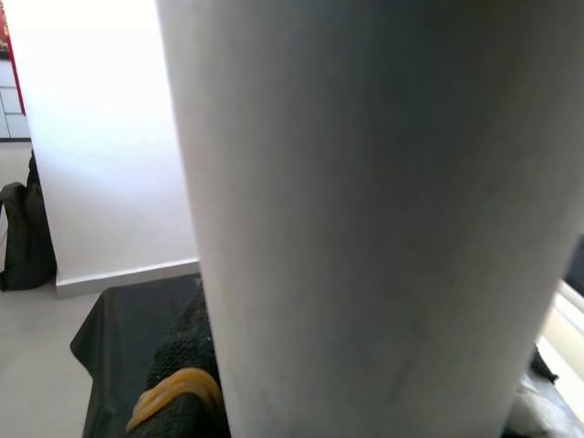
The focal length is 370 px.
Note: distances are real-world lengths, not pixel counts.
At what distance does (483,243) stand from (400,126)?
0.065 ft

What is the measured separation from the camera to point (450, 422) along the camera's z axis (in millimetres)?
60

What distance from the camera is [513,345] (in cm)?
5.8

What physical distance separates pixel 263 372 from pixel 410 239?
0.109 feet

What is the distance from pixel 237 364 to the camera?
6.3 centimetres

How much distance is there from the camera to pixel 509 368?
6.0cm

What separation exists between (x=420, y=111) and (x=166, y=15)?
3.6 cm

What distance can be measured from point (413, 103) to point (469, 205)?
0.015 meters

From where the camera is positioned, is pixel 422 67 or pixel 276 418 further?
pixel 276 418

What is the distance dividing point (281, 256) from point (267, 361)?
0.065 ft

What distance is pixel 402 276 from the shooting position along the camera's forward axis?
0.163ft

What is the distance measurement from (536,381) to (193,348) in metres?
0.063

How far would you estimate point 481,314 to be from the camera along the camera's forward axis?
0.053m

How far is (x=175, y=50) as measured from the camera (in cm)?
5.0

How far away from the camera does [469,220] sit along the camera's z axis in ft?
0.154

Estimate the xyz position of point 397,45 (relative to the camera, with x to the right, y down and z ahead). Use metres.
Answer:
(0.012, -0.019, 0.041)

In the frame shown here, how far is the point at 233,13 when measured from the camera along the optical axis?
43mm

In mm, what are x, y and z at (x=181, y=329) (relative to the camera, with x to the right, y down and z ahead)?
(-21, 22, 70)

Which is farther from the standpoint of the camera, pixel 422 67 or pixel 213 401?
pixel 213 401

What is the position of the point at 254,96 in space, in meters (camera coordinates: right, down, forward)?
(-0.005, -0.015, 0.046)
